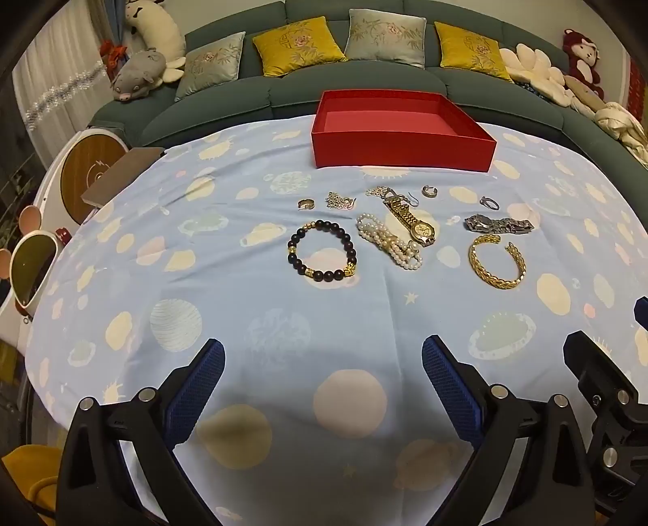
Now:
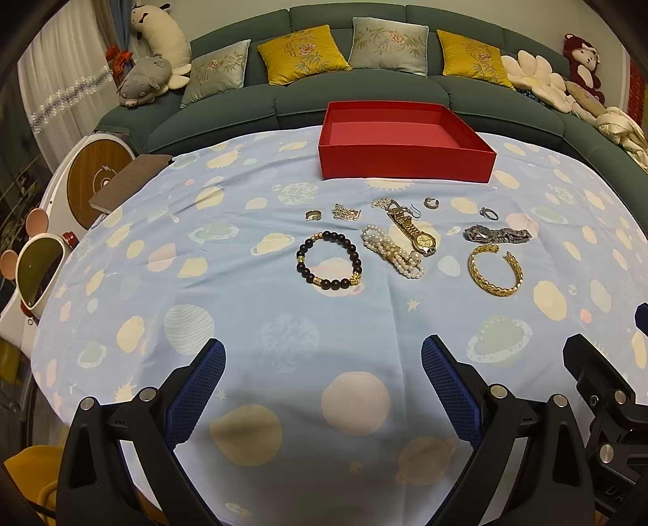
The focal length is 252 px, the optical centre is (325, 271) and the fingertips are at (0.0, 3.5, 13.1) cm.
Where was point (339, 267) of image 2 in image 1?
[332, 258]
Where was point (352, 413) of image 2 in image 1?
[346, 414]
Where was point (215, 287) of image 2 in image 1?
[203, 281]
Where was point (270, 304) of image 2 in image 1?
[259, 298]
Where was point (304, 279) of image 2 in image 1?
[295, 271]
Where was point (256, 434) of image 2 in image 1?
[246, 436]
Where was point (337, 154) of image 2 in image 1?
[331, 141]
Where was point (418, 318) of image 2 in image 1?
[417, 312]
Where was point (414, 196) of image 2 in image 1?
[411, 185]
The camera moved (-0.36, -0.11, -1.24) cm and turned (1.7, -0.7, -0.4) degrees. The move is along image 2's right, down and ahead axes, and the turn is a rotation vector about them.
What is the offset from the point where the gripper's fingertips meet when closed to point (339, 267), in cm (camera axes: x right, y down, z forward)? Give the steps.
Match in image 1: (332, 258)
Lens distortion: small
With the camera's turn undone = (332, 258) rotated by (-1.7, 0.7, 0.4) degrees = (335, 266)
Parallax in x = 335 − 339 = -4 px, too small to triangulate
Depth ≈ 22.5 cm
Right of the camera = (x − centre x) × depth / focal length = (339 − 325) × 22.5 / 252 = 1.2 cm
Down from the camera = (y − centre y) × depth / focal length = (267 − 271) × 22.5 / 252 = -0.4 cm
Offset = (right, down, depth) − fingertips = (1.2, -0.4, 22.5) − (0.0, 3.5, 13.1) = (1.2, -3.9, 9.4) cm
Would closing now pinch that exact spot? no
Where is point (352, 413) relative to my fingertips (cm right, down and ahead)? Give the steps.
Match in image 1: (346, 414)
Lens distortion: large, but it mostly cancels out here
With the camera's turn undone = (346, 414) rotated by (-1.7, 0.7, 0.4) degrees = (348, 424)
Parallax in y = 424 − 413 = 11 px
Pixels from centre = 424 − 271 = 153 px
Depth = (focal length × move down − pixels from centre × move ahead) / parallax = (252 × (-0.11) − 153 × (-1.24)) / 11 = (-27.72 − (-189.72)) / 11 = 162 / 11 = 14.7 cm
Right of the camera ≈ 1.8 cm
Down from the camera ≈ 9.4 cm
Offset = (right, down, depth) − fingertips = (1.8, 9.4, 14.7) − (0.0, 3.5, 13.1) = (1.8, 5.9, 1.6) cm
Would closing now pinch that exact spot? no
